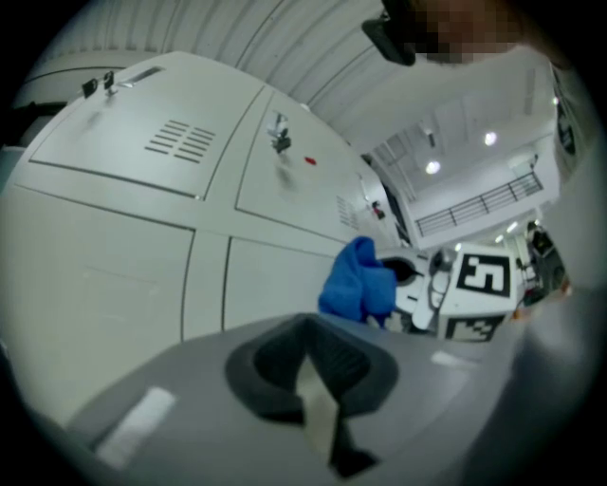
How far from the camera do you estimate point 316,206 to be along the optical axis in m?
0.22

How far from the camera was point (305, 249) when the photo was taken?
180mm

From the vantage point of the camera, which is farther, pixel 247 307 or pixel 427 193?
pixel 427 193

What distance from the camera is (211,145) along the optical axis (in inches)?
5.32

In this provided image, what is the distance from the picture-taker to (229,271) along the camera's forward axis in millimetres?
116

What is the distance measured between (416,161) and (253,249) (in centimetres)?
576.6

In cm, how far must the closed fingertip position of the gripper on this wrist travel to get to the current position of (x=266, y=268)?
6.1

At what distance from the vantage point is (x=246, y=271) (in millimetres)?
125

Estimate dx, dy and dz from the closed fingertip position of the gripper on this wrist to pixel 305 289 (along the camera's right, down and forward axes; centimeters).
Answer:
(-0.7, 0.0, 5.2)

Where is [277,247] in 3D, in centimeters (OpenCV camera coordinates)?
(-3.0, 0.5, 15.5)

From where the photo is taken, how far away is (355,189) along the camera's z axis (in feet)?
1.19

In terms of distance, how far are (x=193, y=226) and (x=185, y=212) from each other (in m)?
0.02

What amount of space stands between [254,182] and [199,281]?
0.408ft

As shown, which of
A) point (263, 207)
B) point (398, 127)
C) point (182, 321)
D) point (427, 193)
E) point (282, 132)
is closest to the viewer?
point (182, 321)

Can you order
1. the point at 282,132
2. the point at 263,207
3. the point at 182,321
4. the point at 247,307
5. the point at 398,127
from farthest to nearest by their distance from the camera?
the point at 398,127
the point at 282,132
the point at 263,207
the point at 247,307
the point at 182,321

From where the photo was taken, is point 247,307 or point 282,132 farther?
point 282,132

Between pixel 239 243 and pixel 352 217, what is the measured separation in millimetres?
238

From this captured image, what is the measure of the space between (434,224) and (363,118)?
5.05m

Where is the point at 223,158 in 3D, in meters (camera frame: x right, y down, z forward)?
(-0.097, -0.101, 0.142)

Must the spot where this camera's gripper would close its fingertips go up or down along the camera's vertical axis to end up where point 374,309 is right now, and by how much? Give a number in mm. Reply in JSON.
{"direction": "down", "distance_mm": 22}

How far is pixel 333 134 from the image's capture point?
1.426 feet

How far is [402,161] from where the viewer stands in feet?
12.35

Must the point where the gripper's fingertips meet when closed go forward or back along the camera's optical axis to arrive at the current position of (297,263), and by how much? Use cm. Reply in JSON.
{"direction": "forward", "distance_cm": 5.5}

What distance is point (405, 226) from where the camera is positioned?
15.381ft

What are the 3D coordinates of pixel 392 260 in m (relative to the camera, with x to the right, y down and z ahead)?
(0.122, 0.025, 0.181)
